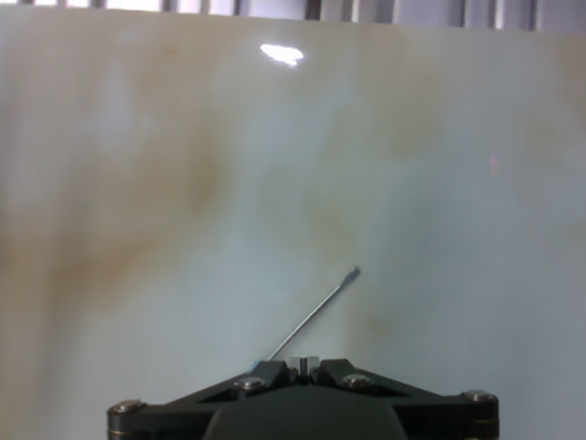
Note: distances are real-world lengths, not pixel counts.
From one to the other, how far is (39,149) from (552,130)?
28.0 centimetres

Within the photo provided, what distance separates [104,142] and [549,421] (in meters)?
0.282

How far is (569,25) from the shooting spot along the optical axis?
30.1 centimetres

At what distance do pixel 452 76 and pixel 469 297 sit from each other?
12.1 centimetres

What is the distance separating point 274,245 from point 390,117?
0.310 ft

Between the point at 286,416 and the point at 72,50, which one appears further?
the point at 72,50

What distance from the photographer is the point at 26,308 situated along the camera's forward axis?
0.304m

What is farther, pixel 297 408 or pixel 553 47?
pixel 553 47

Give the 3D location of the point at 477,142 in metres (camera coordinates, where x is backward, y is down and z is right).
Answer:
(-0.298, -0.042, 0.101)

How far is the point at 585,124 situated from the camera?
11.67 inches

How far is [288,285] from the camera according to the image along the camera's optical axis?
0.299 metres

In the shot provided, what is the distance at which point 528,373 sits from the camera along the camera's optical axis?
0.291m

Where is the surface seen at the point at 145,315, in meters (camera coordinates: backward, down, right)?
(-0.301, 0.052, -0.079)

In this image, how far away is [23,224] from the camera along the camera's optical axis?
0.306 meters

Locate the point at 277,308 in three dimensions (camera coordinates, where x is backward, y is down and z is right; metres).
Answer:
(-0.299, 0.048, -0.008)

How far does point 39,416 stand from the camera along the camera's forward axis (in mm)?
301

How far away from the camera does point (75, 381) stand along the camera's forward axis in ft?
0.987

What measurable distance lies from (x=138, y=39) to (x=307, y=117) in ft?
0.337

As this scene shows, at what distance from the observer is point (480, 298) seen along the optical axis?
294 mm

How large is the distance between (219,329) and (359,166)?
0.382 ft

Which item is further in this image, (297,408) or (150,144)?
(150,144)
